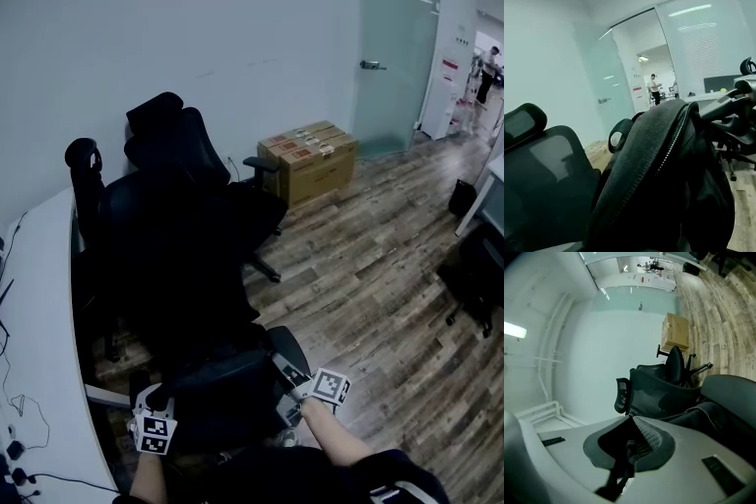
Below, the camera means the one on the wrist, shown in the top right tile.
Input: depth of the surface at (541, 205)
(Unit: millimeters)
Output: Approx. 371 mm.
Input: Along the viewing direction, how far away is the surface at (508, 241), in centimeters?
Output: Approx. 24.7 cm.
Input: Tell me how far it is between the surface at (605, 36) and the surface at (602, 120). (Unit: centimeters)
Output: Approx. 170.8 cm.
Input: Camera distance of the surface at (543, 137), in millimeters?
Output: Approx. 530 mm.
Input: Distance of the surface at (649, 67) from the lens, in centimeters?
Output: Approx. 375.2 cm.
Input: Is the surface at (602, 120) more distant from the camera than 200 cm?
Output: Yes.
